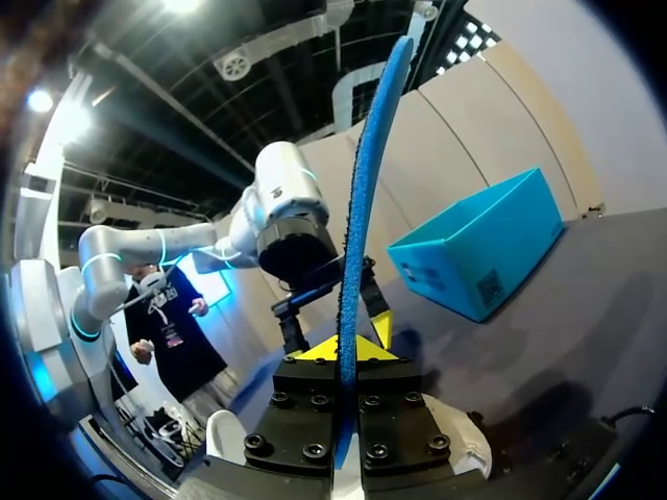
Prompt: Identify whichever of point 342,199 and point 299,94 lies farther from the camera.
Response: point 299,94

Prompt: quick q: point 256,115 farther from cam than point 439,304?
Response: yes

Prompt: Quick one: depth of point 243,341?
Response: 1.86 m

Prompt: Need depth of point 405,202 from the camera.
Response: 1.82 m

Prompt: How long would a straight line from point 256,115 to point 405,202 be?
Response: 3.96 m

